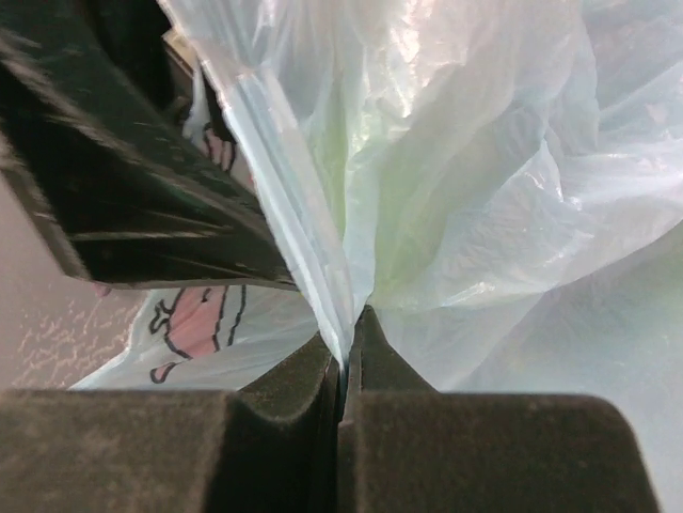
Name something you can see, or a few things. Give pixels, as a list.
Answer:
- bag [509, 160]

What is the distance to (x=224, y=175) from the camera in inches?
5.30

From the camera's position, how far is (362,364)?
0.092m

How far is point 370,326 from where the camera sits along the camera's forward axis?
118 mm

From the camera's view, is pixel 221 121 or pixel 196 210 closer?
pixel 196 210

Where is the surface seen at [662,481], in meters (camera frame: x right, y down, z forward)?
(0.173, 0.122, 0.237)

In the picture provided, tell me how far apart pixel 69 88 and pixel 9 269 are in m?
0.526

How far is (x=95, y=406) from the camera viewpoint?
0.034 metres

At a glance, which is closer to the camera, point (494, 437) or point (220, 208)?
point (494, 437)

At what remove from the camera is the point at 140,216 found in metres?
0.146

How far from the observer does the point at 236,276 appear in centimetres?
15.9

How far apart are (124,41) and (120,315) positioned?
345mm

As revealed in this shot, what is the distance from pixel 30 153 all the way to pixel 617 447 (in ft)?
0.442

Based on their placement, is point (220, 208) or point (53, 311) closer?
point (220, 208)

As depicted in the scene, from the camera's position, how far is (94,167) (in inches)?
5.34

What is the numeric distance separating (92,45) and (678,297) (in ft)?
0.920

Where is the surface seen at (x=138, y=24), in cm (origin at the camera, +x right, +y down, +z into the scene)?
(-6.5, -7.4, 15.1)

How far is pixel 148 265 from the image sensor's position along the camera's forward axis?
0.155 m
